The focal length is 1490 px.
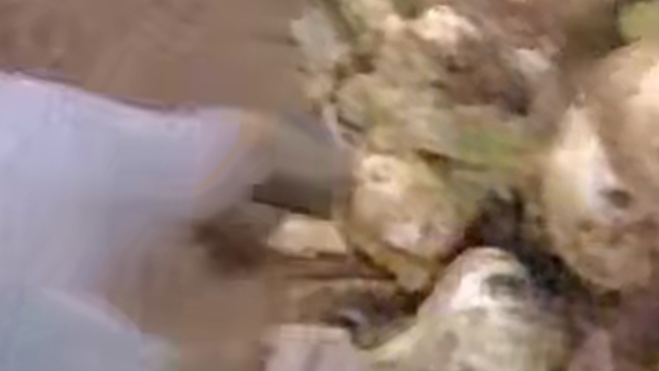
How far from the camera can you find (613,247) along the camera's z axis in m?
0.391

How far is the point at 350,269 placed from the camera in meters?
0.474

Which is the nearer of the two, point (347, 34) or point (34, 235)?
point (34, 235)

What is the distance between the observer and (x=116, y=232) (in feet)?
1.059

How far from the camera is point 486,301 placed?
423mm

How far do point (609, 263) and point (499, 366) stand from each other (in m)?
0.047

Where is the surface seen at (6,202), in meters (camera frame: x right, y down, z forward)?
(-0.067, 0.003, 0.312)

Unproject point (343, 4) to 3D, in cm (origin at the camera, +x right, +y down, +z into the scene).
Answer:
(0.5, -6.2, 51.2)

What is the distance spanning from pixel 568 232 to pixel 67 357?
146mm

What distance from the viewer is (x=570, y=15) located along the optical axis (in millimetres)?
389

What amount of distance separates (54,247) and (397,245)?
15.9 cm

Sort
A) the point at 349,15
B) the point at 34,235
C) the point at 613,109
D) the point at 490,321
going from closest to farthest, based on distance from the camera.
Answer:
the point at 34,235
the point at 613,109
the point at 490,321
the point at 349,15

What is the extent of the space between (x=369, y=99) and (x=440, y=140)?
0.030 m

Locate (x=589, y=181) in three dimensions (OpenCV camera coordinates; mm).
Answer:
(67, -1, 385)

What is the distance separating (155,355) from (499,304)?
13.0cm

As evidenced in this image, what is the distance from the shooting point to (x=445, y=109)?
443 mm

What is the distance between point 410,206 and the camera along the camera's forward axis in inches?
17.72

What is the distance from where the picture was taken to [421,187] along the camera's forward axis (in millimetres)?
450

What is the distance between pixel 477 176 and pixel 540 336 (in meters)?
0.060

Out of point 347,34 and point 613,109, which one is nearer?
point 613,109

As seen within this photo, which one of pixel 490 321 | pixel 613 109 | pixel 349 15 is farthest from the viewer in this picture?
pixel 349 15

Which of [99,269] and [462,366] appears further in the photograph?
[462,366]

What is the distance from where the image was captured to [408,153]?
1.485ft
